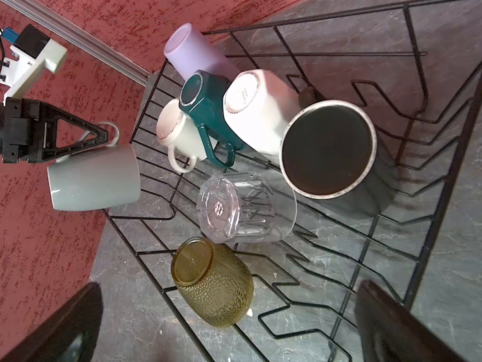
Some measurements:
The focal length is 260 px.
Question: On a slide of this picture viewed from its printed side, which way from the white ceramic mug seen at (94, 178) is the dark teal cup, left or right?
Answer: Right

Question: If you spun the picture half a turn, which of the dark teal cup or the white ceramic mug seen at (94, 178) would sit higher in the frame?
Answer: The white ceramic mug

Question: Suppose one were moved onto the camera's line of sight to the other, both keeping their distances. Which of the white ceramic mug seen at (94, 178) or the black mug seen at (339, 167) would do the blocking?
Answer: The black mug

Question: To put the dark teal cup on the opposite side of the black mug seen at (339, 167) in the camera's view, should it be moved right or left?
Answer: Right

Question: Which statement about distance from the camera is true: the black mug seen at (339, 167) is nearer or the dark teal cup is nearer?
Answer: The black mug is nearer

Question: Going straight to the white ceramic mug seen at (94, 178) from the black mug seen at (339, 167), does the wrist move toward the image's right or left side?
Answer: Left

